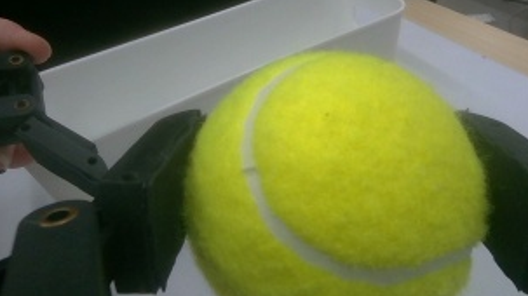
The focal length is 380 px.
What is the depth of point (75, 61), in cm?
26.4
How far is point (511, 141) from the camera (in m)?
0.081
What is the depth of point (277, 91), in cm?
7.6
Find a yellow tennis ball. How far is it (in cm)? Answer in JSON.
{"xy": [337, 206], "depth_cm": 6.5}
